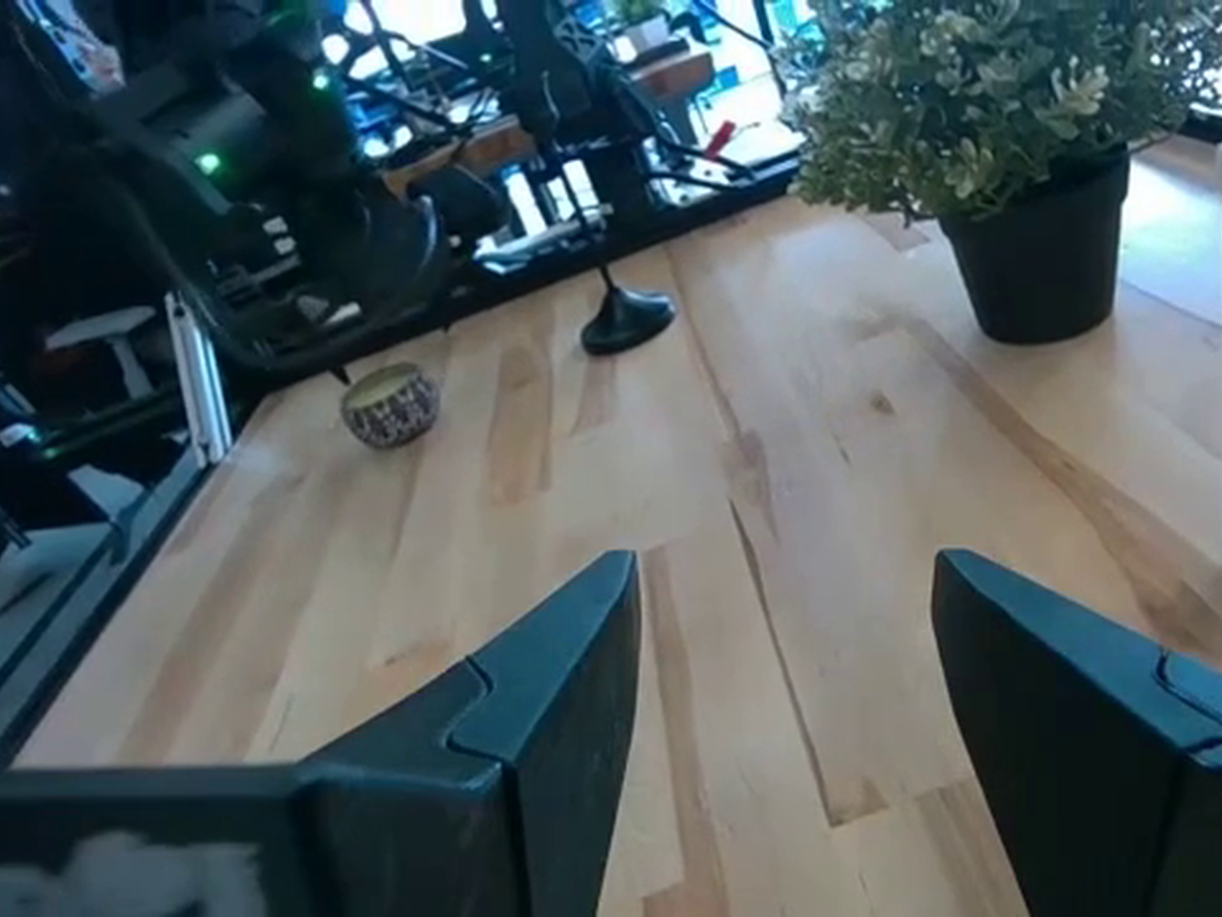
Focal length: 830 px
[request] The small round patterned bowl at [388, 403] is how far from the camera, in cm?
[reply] About 53.1 centimetres from the camera.
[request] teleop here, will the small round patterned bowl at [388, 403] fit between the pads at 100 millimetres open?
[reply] Yes
